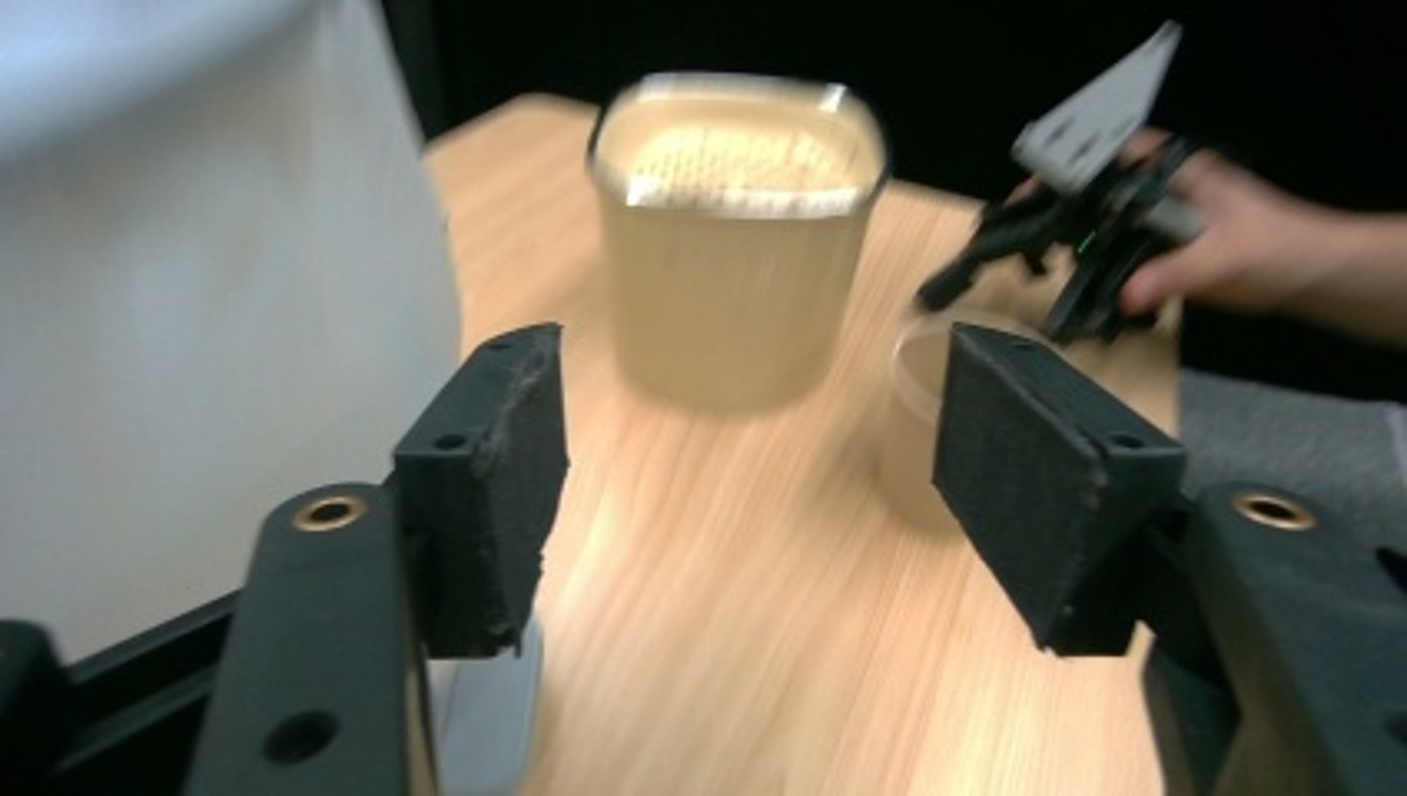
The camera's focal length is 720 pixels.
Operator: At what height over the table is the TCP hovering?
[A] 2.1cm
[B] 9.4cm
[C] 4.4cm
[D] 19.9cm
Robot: D
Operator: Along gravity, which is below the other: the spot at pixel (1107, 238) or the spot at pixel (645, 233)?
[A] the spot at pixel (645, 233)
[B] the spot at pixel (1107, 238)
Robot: B
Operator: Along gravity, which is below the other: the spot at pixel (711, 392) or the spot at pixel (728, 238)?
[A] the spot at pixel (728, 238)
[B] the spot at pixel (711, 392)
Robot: B
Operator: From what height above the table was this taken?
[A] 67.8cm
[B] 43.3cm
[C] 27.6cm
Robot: C
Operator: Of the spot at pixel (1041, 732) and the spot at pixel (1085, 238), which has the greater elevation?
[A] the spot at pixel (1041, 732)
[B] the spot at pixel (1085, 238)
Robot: B
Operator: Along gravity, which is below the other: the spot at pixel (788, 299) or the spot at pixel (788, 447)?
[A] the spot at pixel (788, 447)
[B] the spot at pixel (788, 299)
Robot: A
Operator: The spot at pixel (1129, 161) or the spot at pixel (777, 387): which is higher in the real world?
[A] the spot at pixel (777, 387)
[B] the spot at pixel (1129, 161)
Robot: B
